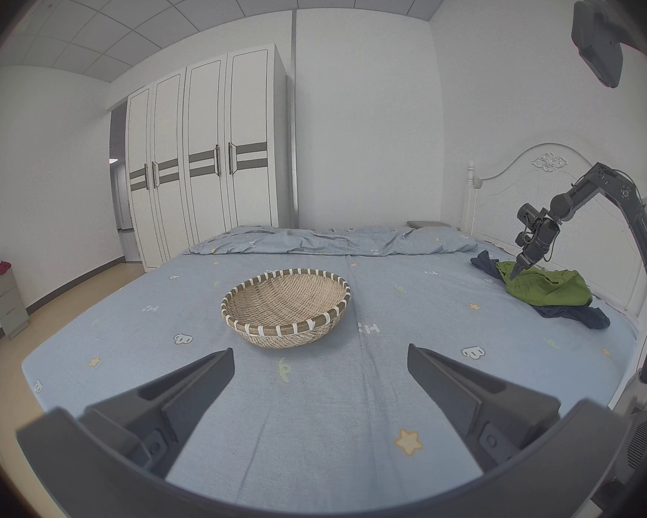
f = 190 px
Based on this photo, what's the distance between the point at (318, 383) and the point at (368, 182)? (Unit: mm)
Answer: 1829mm.
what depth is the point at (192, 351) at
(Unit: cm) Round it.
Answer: 32cm.
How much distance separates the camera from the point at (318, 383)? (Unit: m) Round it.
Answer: 0.28m.
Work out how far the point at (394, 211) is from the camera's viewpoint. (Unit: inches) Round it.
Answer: 73in.
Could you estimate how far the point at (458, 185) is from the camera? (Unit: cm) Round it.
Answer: 147cm.
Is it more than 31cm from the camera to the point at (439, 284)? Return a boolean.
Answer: True
